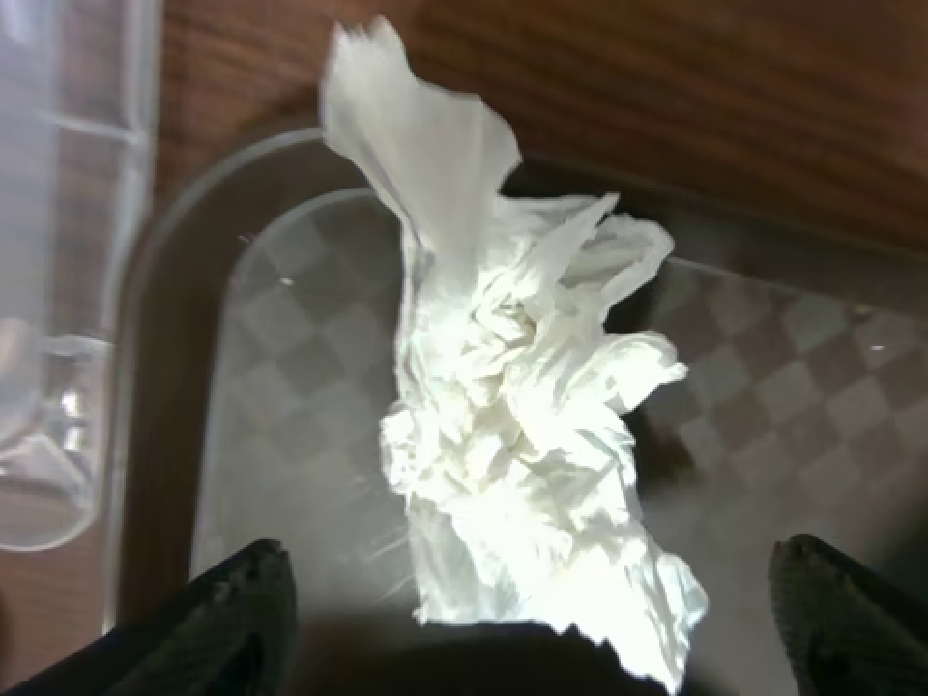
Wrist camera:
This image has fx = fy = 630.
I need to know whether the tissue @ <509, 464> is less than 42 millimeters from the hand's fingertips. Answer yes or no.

Yes

